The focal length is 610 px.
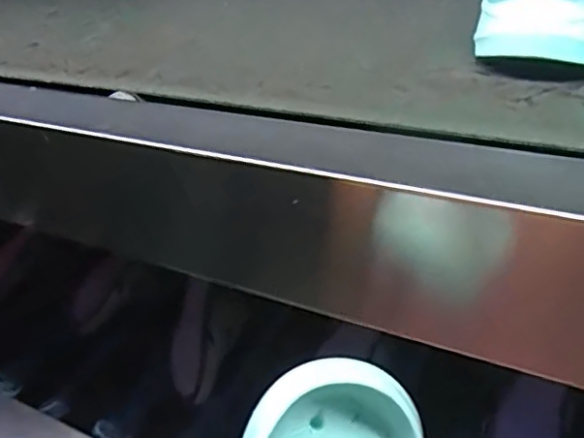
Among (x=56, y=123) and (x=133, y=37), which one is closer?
(x=56, y=123)

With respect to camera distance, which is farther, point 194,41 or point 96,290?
point 96,290

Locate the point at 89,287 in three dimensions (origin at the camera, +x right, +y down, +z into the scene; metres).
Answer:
(-0.299, 0.100, 0.911)

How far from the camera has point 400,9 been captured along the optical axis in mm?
429

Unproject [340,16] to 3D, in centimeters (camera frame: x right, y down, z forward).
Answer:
(3.5, -14.6, 43.5)

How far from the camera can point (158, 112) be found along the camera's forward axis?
0.347m

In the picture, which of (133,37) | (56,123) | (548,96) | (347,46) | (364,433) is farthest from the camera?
(133,37)

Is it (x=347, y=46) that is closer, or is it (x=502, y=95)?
(x=502, y=95)

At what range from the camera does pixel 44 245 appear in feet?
3.366

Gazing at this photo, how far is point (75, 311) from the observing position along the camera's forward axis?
0.889 m

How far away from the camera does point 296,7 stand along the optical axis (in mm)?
461

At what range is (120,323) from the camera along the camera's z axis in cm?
87.0

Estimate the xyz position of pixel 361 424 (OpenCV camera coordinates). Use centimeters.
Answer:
(2.9, 8.6, 26.8)

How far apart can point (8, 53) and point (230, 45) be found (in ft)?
0.634

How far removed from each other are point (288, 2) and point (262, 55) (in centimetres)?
10.5

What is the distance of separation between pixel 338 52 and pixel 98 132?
0.521 ft

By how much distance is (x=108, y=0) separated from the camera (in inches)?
21.37

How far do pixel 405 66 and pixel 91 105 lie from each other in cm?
19.3

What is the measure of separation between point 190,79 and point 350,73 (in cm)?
10.5

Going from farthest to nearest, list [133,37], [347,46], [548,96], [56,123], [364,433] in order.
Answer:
[133,37], [347,46], [56,123], [548,96], [364,433]

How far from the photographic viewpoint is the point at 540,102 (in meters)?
0.314

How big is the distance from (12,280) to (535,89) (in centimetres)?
91.0

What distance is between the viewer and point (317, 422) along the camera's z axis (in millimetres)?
267
